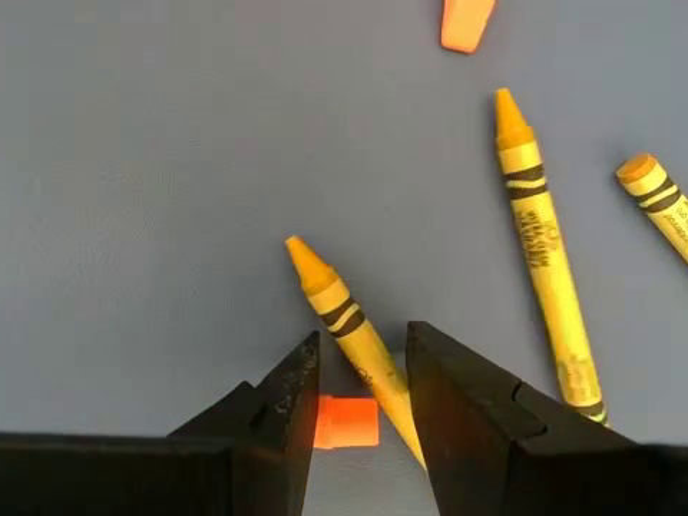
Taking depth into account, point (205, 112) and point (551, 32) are eight centimetres apart.
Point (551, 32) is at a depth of eleven centimetres.
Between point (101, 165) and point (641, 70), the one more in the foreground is point (101, 165).
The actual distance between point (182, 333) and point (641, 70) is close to thirteen centimetres.
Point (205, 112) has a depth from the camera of nine centimetres.
